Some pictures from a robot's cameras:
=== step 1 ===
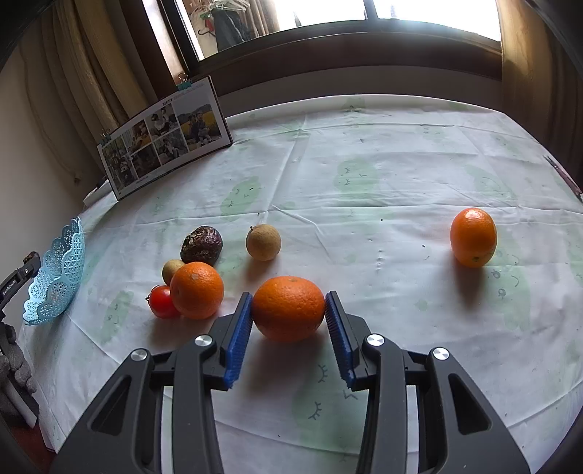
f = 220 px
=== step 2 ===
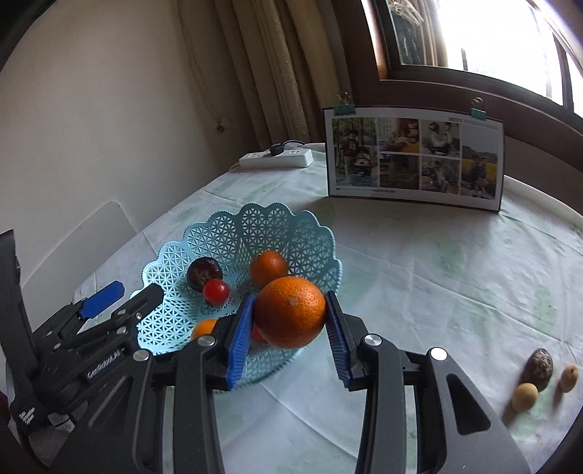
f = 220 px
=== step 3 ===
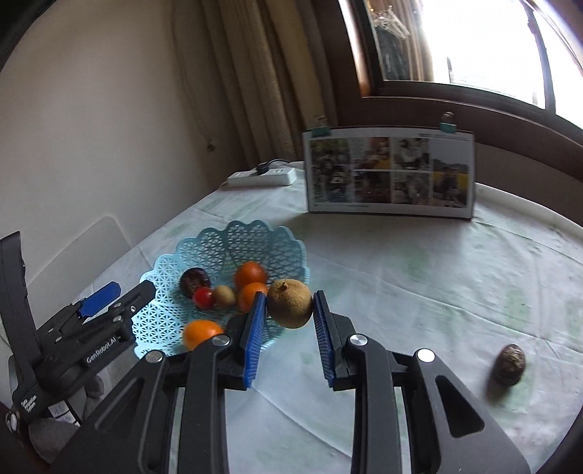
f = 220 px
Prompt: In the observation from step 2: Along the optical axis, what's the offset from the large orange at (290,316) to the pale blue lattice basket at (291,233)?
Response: 14.8 cm

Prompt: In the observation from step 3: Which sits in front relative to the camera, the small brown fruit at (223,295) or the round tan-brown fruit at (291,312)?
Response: the round tan-brown fruit

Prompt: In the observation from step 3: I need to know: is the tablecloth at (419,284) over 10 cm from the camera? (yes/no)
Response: yes

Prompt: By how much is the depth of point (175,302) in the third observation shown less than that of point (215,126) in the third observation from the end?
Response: 8.4 cm

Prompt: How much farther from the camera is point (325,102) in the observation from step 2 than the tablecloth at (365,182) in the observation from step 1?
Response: 44.3 cm

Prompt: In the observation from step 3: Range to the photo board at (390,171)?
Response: 31.4 cm

